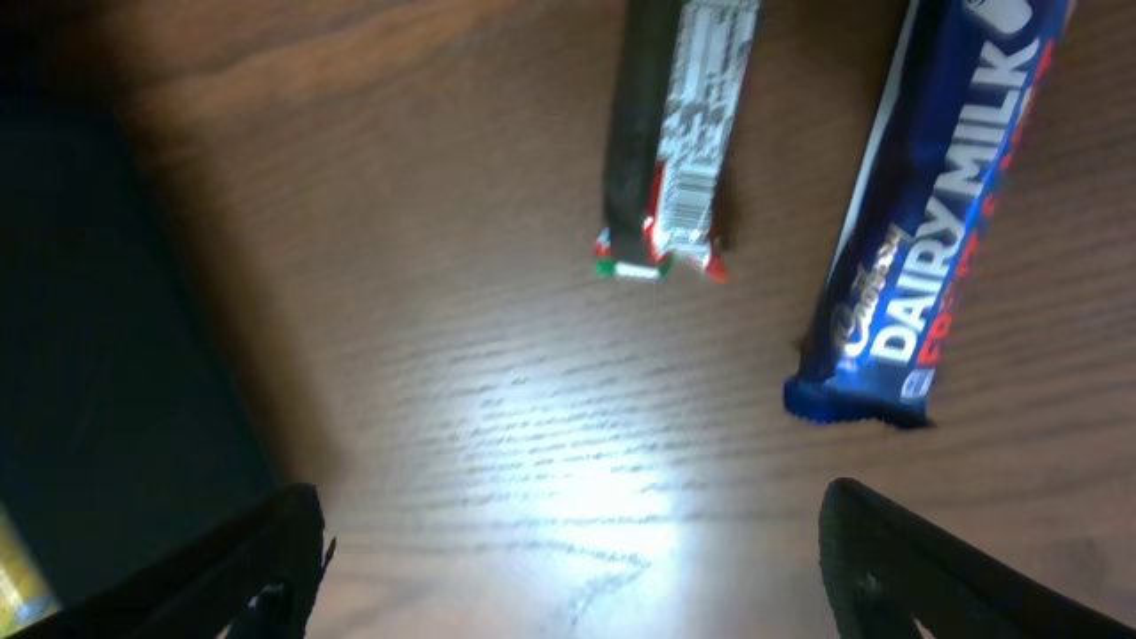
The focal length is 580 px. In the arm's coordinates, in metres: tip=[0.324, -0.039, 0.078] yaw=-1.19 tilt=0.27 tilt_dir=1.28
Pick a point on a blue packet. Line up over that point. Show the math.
Blue packet: at (971, 59)
Going straight down, the gripper lands at: (626, 355)
Error right in the image ~ 0.073 m
Error up in the image ~ 0.080 m
Image right, in the arm's axes = (cos(yaw), sin(yaw)) = (cos(-1.19), sin(-1.19)) = (0.372, -0.928)
Image up, in the arm's axes = (-sin(yaw), cos(yaw)) = (0.928, 0.372)
Move = error right * image right + error up * image up = 0.073 * (0.372, -0.928) + 0.080 * (0.928, 0.372) = (0.101, -0.038) m
Goal = tip + move = (0.324, -0.039) + (0.101, -0.038) = (0.425, -0.077) m
Distance to move = sqrt(0.101**2 + (-0.038)**2) = 0.108 m
Lined up before moving (within 0.02 m)? 0.108 >= 0.02, so no
